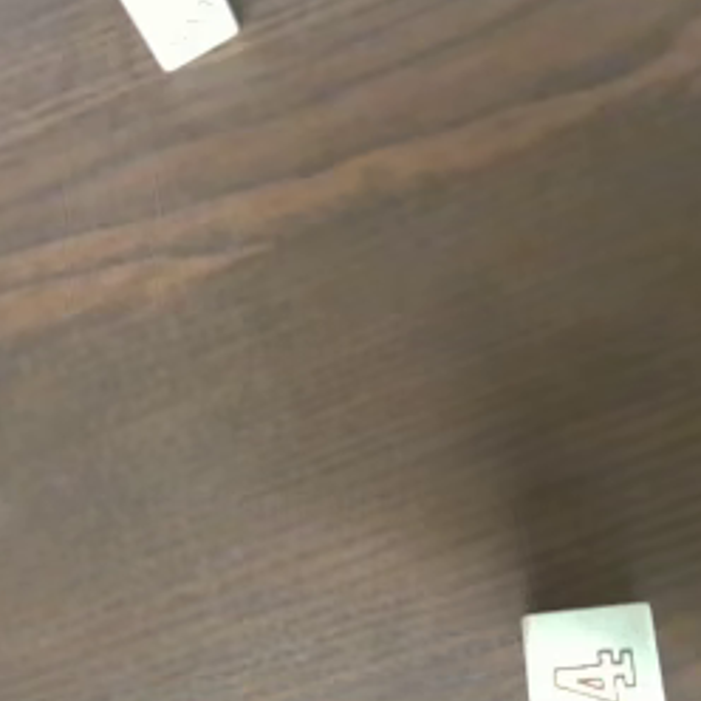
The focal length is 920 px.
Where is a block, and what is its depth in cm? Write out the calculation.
Location: (589, 645)
Edge pixels: (530, 685), (659, 670)
Span in pixels = √((659 − 530)² + (685 − 670)²) = 130 px
Physical span ≈ 2.9 cm
Distance = focal length × physical span / span in pixels = 920 × 2.9 / 130 = 20.5 cm
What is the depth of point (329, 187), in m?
0.289
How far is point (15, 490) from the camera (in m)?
0.276
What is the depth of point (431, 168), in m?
0.286
